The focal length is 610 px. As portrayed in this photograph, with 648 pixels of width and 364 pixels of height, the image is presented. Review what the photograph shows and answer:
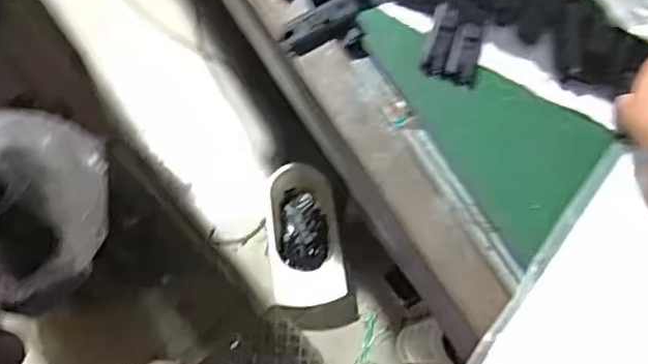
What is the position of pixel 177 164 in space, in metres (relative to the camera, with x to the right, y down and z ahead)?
(-0.396, -0.046, 1.651)

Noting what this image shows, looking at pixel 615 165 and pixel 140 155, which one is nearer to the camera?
pixel 615 165

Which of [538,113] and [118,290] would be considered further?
[118,290]

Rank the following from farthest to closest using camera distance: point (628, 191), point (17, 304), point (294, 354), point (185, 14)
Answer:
1. point (185, 14)
2. point (294, 354)
3. point (628, 191)
4. point (17, 304)

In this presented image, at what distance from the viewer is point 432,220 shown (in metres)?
0.539

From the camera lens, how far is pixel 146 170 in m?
1.284

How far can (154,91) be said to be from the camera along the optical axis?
1663 millimetres

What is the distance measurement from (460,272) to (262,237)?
90.5cm

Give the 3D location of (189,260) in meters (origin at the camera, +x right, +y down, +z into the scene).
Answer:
(-0.277, 0.162, 1.264)

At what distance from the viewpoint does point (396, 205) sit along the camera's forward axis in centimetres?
53.8

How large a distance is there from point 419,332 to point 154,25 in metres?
1.001

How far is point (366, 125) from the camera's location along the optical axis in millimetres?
567

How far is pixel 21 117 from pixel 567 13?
520 mm

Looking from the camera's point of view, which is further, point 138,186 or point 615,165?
point 138,186

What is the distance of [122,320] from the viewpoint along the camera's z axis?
121.3cm

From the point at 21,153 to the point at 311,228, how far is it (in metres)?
0.881

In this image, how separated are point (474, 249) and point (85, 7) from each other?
4.526 feet

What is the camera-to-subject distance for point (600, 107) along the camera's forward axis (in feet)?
1.938

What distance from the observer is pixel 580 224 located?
561 millimetres

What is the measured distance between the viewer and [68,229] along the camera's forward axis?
522mm

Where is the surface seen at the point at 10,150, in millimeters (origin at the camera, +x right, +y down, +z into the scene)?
(-273, -28, 531)

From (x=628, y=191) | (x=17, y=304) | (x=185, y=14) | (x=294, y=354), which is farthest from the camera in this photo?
(x=185, y=14)

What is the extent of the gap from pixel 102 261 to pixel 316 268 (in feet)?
1.434
